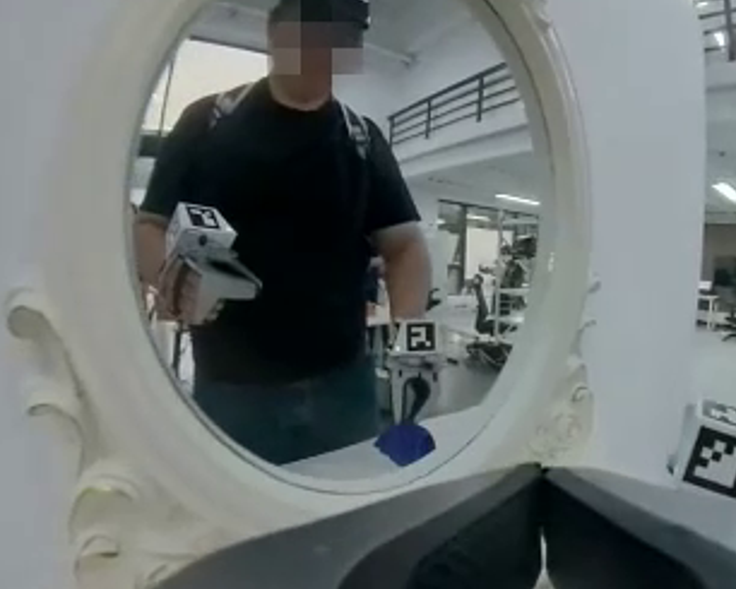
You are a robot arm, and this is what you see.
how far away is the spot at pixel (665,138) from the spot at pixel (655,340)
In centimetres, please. 47.1 centimetres or so.
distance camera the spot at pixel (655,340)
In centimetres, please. 62.2 centimetres, roughly.
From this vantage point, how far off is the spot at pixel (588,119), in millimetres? 415 millimetres, roughly.
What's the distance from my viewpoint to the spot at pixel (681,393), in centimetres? That's 79.3 centimetres.
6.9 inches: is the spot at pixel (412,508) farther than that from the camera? no
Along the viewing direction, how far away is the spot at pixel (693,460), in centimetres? 19.7 centimetres, roughly.
